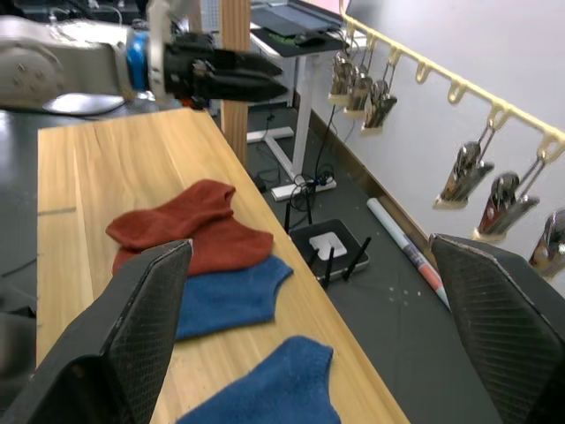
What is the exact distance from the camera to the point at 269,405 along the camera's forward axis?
31.2cm

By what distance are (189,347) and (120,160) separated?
0.359 meters

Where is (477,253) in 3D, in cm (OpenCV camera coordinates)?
(4.7, 1.1, 8.3)

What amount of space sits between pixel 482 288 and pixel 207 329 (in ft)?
1.044

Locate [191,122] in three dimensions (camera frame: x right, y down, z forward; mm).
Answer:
(-181, -173, 678)

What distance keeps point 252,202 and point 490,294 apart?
1.471 feet

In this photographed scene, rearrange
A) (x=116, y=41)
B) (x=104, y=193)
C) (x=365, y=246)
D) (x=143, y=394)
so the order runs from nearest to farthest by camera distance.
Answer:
(x=143, y=394) < (x=116, y=41) < (x=104, y=193) < (x=365, y=246)

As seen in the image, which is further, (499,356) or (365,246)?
(365,246)

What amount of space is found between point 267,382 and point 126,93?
0.984ft

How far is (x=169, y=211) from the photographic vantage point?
17.97 inches

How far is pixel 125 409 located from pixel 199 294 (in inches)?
12.70

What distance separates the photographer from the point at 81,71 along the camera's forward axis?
293 mm

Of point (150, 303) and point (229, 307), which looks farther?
point (229, 307)

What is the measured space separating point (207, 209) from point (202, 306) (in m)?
0.144

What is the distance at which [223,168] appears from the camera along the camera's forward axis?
0.577 metres

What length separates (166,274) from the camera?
8.4 cm

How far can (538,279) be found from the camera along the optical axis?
2.79 inches

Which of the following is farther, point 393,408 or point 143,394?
point 393,408

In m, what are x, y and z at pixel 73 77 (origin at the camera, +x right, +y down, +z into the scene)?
(-0.181, -0.115, 0.293)

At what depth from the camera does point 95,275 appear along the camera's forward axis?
40.5 centimetres

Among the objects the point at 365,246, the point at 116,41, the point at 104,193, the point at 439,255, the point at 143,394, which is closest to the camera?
the point at 143,394

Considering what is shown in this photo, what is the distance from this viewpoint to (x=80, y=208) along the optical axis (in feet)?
1.588

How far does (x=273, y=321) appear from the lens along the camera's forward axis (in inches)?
15.00
